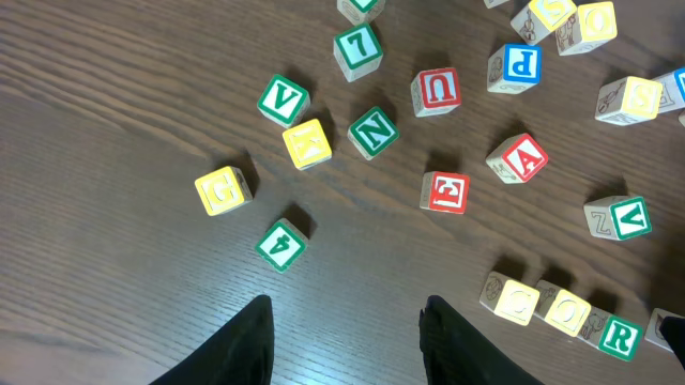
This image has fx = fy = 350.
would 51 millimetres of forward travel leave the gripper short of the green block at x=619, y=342 yes
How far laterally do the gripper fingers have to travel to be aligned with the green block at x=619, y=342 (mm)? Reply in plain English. It's 220 millimetres to the right.
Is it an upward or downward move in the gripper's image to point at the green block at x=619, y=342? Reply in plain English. Needs to go down.
